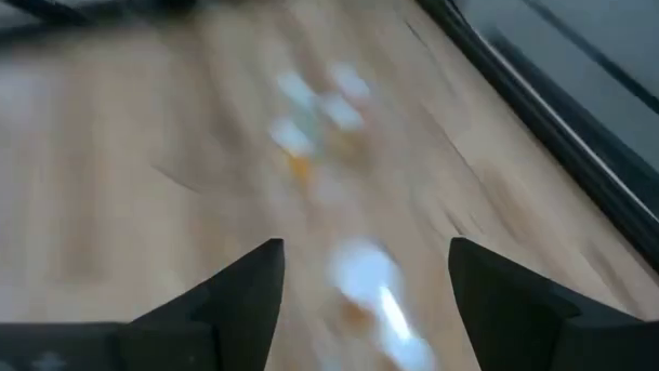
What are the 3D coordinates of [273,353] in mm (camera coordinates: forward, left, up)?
(296, 48, -143)

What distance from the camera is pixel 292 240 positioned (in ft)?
1.14

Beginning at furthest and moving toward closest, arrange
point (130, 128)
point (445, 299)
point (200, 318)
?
point (130, 128) → point (445, 299) → point (200, 318)

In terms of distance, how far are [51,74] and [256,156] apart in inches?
12.46

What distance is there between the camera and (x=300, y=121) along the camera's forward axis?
0.42 m

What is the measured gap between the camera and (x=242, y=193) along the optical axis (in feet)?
1.23

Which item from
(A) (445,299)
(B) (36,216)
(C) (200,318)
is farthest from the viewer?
(B) (36,216)

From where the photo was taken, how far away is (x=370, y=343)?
0.986 ft

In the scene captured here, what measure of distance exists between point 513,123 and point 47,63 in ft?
2.02

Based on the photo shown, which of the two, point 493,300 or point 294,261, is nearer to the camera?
point 493,300

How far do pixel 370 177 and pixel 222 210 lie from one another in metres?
0.16

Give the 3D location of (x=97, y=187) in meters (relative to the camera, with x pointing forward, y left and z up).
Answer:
(0.374, 0.251, -0.002)

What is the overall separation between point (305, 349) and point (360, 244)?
0.11 metres

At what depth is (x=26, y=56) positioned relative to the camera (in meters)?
0.48

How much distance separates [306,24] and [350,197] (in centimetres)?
29.2

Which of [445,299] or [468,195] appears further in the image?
[468,195]

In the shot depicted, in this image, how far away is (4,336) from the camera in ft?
0.12

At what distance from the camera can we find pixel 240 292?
70 millimetres

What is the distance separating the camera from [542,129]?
40.6 cm

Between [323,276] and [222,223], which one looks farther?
[222,223]

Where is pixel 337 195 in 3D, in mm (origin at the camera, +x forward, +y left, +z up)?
(374, -8, -10)

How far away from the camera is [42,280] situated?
32.2 cm

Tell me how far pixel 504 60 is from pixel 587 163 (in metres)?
0.18
